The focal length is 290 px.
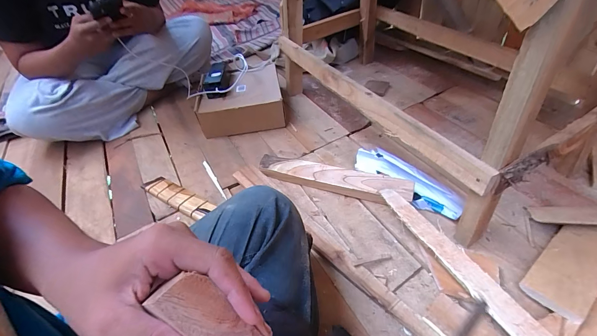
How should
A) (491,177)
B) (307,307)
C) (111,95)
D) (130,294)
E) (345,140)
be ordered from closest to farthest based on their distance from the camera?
(130,294) < (307,307) < (491,177) < (345,140) < (111,95)

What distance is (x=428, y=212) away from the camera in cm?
64.9

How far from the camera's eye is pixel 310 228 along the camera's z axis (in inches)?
24.93

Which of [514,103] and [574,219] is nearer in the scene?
[514,103]

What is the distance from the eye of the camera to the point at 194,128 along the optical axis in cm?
102.6

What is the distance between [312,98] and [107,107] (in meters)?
0.655

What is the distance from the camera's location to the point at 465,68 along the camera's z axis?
39.45 inches

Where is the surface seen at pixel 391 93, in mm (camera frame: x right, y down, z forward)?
(318, -255, 1004)

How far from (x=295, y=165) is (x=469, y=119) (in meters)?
0.530

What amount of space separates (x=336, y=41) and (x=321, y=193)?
0.659m

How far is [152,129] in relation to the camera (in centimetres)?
97.8

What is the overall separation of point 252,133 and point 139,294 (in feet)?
2.508

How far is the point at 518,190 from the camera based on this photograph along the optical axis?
65.3cm

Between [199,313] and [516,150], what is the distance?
0.500m

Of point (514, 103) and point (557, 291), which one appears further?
point (557, 291)

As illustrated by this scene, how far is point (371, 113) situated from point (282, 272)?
1.376ft

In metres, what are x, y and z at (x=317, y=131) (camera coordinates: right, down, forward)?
(0.058, -0.112, 0.895)

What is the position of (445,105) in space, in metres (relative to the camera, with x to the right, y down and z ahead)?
(0.458, -0.195, 0.911)

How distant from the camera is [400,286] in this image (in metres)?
0.539

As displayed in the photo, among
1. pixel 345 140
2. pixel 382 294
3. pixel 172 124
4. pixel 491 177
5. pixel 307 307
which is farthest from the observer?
pixel 172 124

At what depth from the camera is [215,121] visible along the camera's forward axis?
0.913 metres

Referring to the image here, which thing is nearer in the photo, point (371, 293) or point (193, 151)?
point (371, 293)

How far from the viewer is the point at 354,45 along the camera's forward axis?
3.662ft
